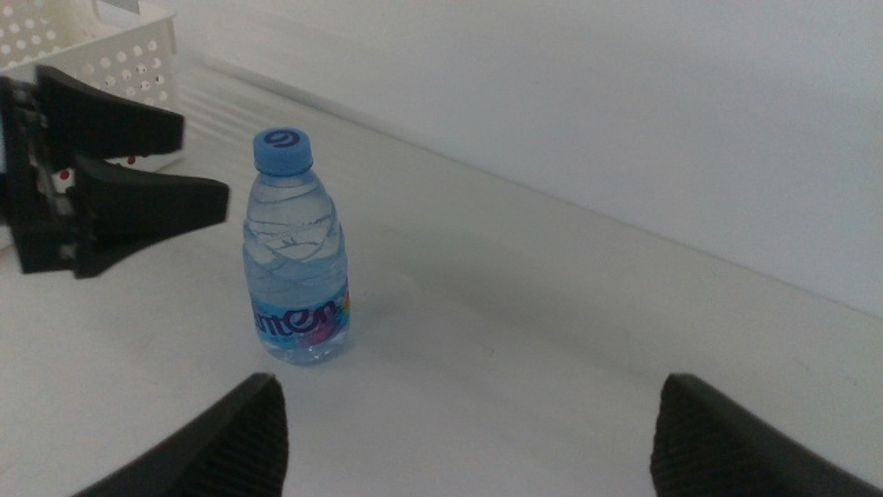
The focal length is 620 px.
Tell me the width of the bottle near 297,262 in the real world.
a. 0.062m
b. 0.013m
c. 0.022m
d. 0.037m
a

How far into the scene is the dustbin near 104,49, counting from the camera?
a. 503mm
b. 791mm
a

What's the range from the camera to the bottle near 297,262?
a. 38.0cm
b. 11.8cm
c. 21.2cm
a

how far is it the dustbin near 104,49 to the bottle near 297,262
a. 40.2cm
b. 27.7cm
b

